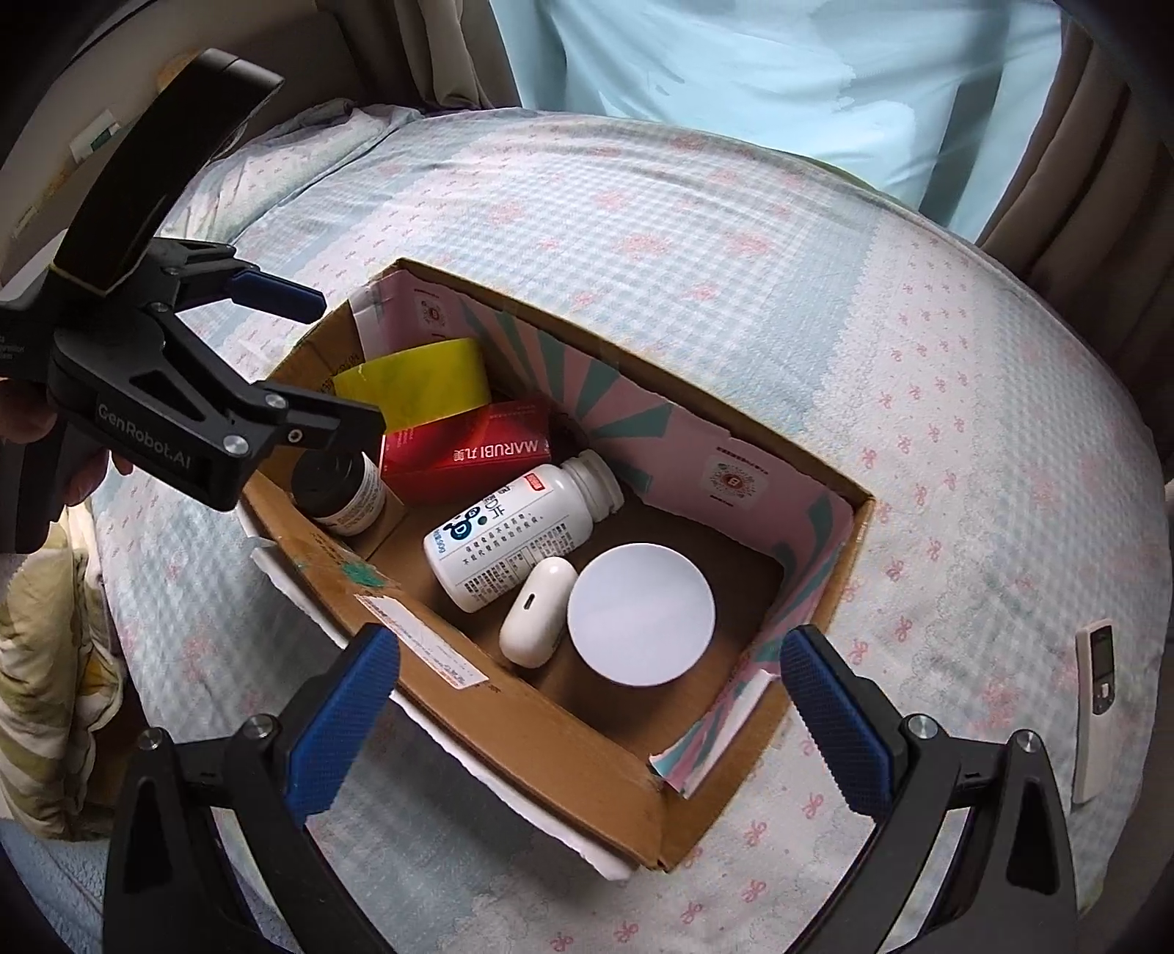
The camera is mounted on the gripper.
Suppose the arm on whichever side of the frame is closer handles the black-lidded jar at (345, 484). Is that the left-side arm? Return JSON.
Answer:
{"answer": "yes"}
Suppose a calibration error shifted a marker from the black-lidded jar at (345, 484) to the white round jar at (638, 609). In which direction is the shift, right or left? Return JSON.
Answer:
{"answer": "right"}
